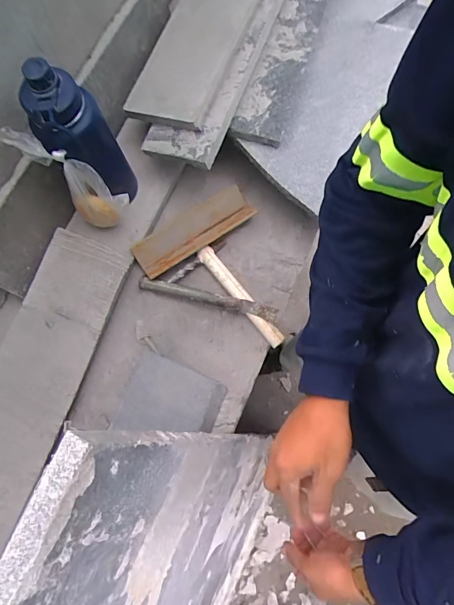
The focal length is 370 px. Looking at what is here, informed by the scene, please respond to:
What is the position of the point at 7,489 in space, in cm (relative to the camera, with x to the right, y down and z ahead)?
(-32.0, 27.2, 54.0)

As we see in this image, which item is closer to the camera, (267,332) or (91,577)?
(91,577)

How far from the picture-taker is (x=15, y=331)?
574 millimetres

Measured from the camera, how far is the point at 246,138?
0.593m

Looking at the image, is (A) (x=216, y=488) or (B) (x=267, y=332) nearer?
(A) (x=216, y=488)

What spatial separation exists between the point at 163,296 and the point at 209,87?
0.337 meters

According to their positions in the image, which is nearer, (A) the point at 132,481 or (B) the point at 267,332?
(A) the point at 132,481

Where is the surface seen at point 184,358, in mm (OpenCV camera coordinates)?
(-70, 92, 617)

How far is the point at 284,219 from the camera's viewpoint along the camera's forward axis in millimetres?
654

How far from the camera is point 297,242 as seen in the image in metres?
0.648

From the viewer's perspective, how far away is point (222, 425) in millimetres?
592

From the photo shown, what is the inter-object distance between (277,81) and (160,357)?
1.586ft

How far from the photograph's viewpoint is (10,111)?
488 millimetres

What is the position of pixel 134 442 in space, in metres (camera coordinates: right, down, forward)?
(-0.066, 0.100, 0.265)

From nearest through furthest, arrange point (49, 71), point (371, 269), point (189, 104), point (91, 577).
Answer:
1. point (91, 577)
2. point (371, 269)
3. point (49, 71)
4. point (189, 104)

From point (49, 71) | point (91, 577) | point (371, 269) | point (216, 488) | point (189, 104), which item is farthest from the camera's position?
point (189, 104)

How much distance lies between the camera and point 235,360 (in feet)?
2.034

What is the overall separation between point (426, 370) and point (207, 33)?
59.5 cm

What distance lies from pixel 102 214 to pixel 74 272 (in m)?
0.105

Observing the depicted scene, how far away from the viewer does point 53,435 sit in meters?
0.552

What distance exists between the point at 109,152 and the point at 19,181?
135mm

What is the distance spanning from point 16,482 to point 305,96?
0.742m

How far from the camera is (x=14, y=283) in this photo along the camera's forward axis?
1.915ft
